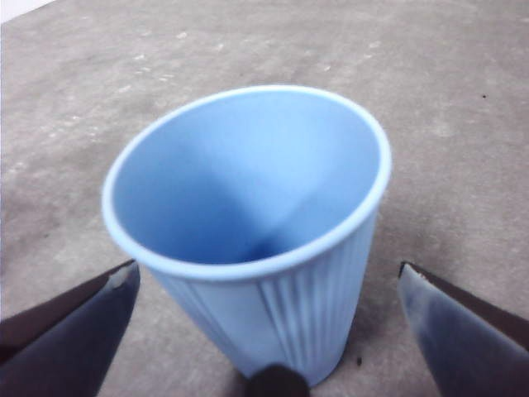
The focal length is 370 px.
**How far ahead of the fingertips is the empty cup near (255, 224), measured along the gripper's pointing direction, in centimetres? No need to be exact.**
4 centimetres

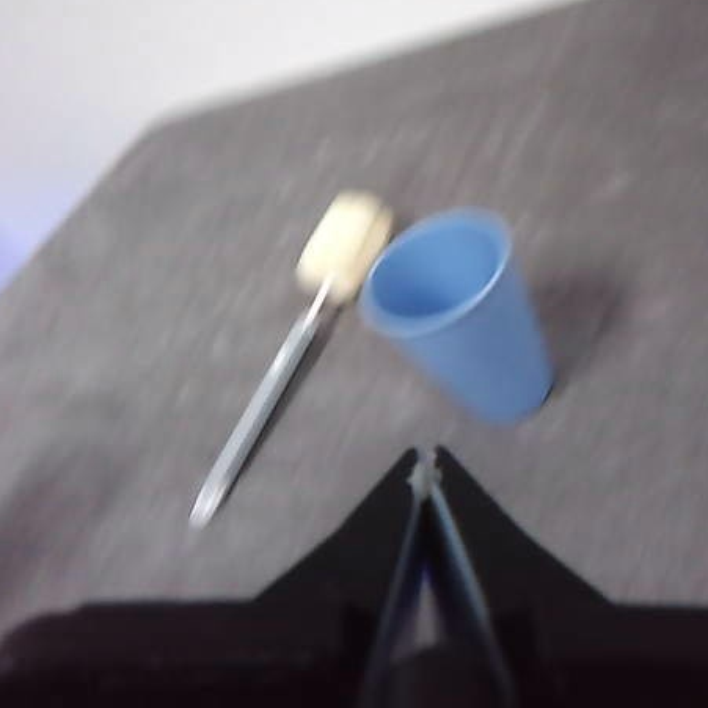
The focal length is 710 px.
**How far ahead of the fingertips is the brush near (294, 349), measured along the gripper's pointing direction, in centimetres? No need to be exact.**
36 centimetres

